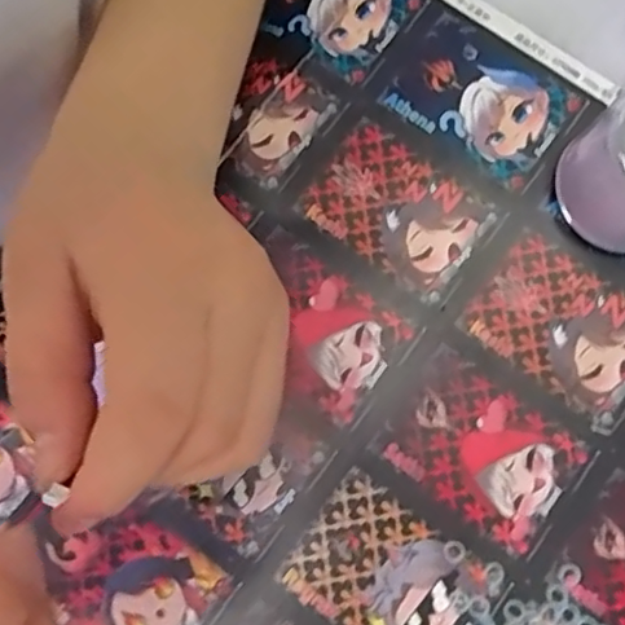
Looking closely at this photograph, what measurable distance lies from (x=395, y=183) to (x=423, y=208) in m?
0.02

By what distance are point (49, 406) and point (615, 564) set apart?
0.777ft

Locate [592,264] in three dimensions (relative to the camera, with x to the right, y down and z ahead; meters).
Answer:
(0.127, -0.022, 0.321)

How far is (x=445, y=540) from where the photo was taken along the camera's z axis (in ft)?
1.00

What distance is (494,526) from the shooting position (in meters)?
0.31

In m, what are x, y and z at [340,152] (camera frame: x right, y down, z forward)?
(0.014, -0.076, 0.343)

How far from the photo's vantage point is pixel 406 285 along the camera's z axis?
329 millimetres

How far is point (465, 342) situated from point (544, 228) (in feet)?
0.21

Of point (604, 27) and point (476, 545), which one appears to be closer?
point (476, 545)

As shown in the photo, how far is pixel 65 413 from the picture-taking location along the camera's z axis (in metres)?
0.19

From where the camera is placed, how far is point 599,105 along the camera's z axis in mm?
334

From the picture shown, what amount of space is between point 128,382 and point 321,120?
0.678ft

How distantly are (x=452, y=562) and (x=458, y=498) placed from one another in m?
0.03

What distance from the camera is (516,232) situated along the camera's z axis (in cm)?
32.7

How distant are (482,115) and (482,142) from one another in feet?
0.04

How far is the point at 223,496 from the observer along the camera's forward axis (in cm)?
32.0

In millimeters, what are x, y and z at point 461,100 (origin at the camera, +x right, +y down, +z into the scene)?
(71, -101, 340)

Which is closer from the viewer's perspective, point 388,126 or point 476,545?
point 476,545

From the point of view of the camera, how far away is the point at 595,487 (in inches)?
12.01

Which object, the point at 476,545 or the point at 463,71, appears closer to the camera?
the point at 476,545

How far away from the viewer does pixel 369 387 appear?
322mm
